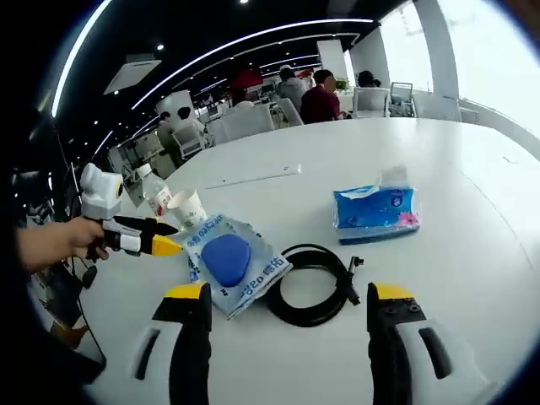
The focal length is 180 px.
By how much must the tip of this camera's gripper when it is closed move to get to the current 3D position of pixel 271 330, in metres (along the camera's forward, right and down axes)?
(0.048, -0.027, 0.096)

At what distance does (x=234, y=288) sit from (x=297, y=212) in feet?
0.61

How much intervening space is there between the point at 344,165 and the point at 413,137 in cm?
39.6

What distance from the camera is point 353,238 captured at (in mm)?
247

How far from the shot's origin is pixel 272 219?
13.49 inches

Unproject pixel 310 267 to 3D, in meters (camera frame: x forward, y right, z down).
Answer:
(0.236, 0.036, 0.088)

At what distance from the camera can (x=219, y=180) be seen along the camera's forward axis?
0.57m

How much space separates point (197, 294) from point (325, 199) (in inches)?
12.09

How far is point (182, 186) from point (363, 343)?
0.75 meters

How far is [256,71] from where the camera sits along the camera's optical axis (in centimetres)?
277.5

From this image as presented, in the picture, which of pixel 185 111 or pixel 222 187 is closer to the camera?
pixel 222 187

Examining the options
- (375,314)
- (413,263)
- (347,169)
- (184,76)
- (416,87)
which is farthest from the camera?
(184,76)

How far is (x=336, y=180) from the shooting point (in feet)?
1.33

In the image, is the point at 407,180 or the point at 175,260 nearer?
the point at 407,180

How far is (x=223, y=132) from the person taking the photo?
126.4cm

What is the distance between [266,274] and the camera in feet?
0.70

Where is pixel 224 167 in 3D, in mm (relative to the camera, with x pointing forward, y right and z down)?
(677, -241, -148)

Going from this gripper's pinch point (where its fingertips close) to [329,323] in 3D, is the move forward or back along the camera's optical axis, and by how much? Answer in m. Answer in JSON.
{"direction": "forward", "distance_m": 0.040}

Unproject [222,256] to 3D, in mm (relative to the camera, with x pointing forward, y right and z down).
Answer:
(270, -100, 84)

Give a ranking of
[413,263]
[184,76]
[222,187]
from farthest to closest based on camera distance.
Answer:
[184,76] → [222,187] → [413,263]

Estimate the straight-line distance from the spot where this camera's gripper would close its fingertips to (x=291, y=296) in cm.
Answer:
10.1

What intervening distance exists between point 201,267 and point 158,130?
12.861ft

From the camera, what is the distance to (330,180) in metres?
0.41

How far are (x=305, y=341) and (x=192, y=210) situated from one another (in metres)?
0.31

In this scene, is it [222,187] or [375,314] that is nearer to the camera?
[375,314]

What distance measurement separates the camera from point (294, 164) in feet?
1.72

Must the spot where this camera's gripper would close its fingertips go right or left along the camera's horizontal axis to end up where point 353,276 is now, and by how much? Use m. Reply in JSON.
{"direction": "right", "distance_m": 0.074}
